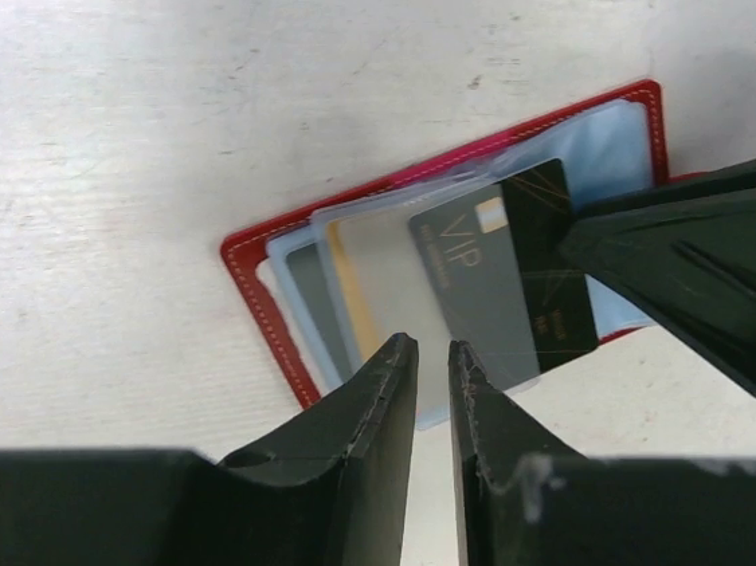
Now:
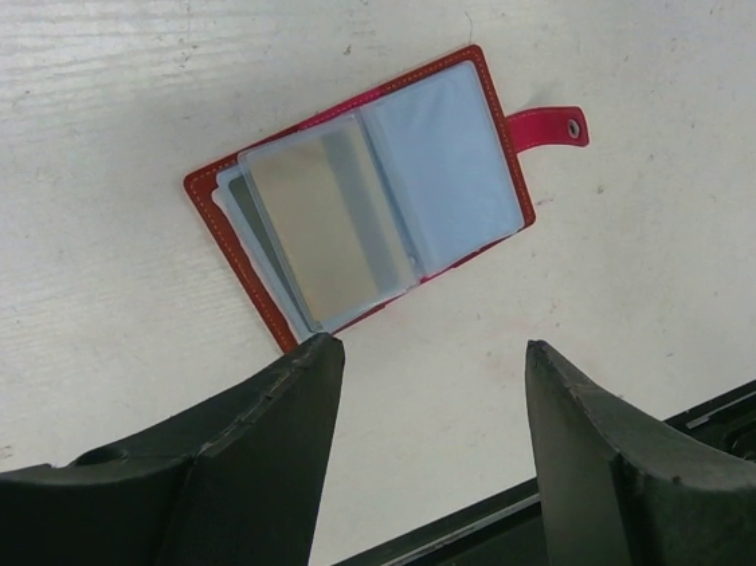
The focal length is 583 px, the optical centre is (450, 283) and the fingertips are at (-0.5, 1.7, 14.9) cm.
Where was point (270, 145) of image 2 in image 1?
[353, 203]
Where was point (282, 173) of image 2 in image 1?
[367, 235]
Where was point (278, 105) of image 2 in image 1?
[369, 146]
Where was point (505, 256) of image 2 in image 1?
[607, 361]
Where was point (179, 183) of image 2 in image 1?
[214, 246]
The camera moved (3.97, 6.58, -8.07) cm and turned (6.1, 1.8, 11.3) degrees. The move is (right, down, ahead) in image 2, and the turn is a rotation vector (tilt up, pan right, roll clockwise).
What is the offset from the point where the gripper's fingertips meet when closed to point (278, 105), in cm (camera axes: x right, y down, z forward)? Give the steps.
Match in image 1: (369, 146)
Lens distortion: small
With the camera's turn undone = (369, 146) rotated by (-6.1, -1.8, -11.3) degrees = (333, 229)
Disparity in y = 229 - 105 = 124 px
Pixels from centre = 229 - 283 = -54 px
Depth = (focal length * move down - pixels from centre * move ahead) / disparity = (583 * 6.58 - (-54) * (-8.07)) / 124 = (3836.14 - 435.78) / 124 = 3400.36 / 124 = 27.4 cm
Right of the camera = (x - centre x) * depth / focal length = (278 - 450) * 27.4 / 583 = -8.1 cm
Down from the camera = (y - centre y) * depth / focal length = (105 - 283) * 27.4 / 583 = -8.4 cm
Offset = (right, down, depth) - fingertips = (-8.1, -8.4, 27.4) - (-0.5, 1.7, 14.9) = (-7.6, -10.1, 12.5) cm
Between the fingers? no
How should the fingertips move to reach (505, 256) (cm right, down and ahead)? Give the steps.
Match in image 1: (607, 361)
Lens distortion: small
With the camera's turn undone = (607, 361) rotated by (-6.1, -1.8, -11.3) degrees = (609, 393)
Disparity in y = 393 - 256 = 137 px
Pixels from centre = 393 - 283 = 110 px
Depth = (focal length * move down - pixels from centre * move ahead) / disparity = (583 * 6.58 - 110 * (-8.07)) / 137 = (3836.14 - (-887.7)) / 137 = 4723.84 / 137 = 34.5 cm
Right of the camera = (x - centre x) * depth / focal length = (505 - 450) * 34.5 / 583 = 3.3 cm
Down from the camera = (y - centre y) * depth / focal length = (256 - 283) * 34.5 / 583 = -1.6 cm
Offset = (right, down, depth) - fingertips = (3.3, -1.6, 34.5) - (-0.5, 1.7, 14.9) = (3.8, -3.3, 19.6) cm
Between the fingers? no
